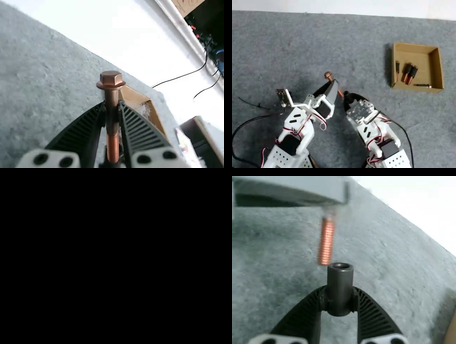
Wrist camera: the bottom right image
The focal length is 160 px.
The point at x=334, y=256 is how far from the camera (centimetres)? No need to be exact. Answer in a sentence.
Judging by eye, the point at x=334, y=256 is 25 centimeters from the camera.
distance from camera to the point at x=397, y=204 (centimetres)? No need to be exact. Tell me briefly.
The depth of the point at x=397, y=204 is 44 centimeters.
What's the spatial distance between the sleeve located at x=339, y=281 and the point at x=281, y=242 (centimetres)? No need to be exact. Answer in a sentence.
The direct distance between the sleeve located at x=339, y=281 and the point at x=281, y=242 works out to 16 centimeters.
